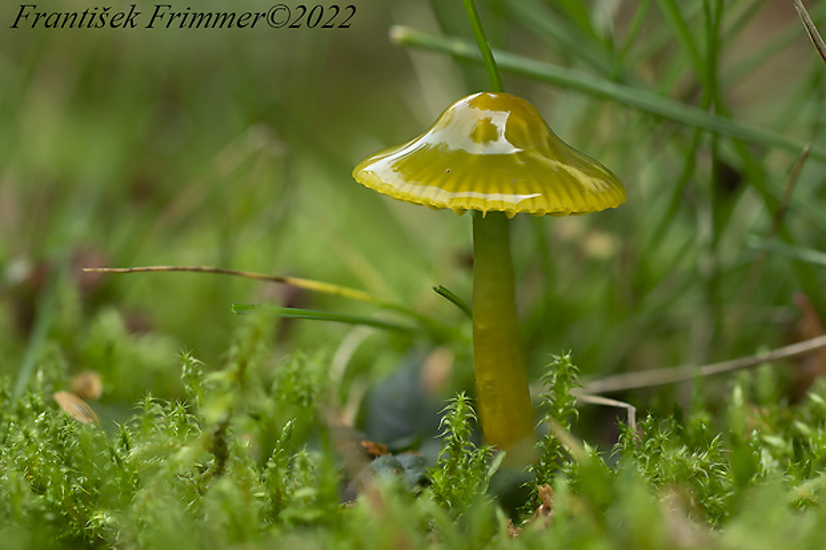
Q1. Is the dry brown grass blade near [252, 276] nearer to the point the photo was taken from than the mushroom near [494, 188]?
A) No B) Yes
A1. A

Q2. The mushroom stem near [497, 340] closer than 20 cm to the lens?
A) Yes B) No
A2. A

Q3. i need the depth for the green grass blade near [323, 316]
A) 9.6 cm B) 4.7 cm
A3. A

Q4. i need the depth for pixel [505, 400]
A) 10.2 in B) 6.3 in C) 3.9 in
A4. C

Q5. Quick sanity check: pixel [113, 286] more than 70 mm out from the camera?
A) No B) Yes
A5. B

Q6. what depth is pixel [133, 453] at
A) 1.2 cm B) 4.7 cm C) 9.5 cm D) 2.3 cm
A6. C

